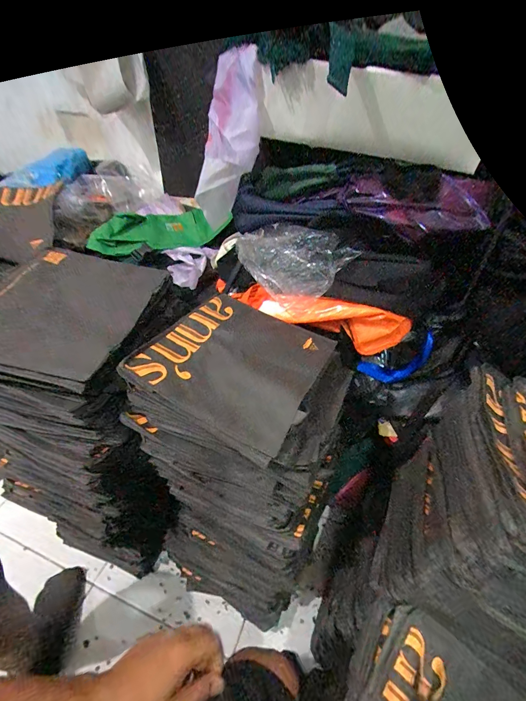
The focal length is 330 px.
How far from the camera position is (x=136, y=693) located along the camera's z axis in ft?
0.991

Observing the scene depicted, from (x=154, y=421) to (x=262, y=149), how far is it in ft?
1.830

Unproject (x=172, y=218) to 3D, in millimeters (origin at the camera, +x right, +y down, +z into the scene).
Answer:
(-271, -395, 979)

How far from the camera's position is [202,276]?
0.871 meters

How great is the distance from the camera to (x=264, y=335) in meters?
0.606

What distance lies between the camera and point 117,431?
0.557 m

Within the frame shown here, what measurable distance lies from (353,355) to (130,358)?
1.521 feet

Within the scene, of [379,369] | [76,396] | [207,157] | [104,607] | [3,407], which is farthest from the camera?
[104,607]

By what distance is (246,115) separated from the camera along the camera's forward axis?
590mm

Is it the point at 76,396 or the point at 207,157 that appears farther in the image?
the point at 207,157

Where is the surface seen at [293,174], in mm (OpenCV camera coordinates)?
(63, -363, 674)

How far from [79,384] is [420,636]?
608 millimetres

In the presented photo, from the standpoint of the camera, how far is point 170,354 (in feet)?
1.760

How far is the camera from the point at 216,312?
2.149 feet

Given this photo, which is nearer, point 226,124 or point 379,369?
point 226,124

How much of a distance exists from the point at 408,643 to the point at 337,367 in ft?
1.393

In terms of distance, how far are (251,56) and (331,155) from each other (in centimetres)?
20.7

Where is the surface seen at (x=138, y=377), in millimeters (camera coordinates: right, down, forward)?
(-186, 41, 489)

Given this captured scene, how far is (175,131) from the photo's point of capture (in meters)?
1.129

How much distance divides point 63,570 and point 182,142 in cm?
143.0

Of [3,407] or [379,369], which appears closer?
[3,407]

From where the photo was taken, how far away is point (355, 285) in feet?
2.097

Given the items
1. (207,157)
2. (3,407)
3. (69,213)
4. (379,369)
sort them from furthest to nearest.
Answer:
(69,213), (379,369), (207,157), (3,407)
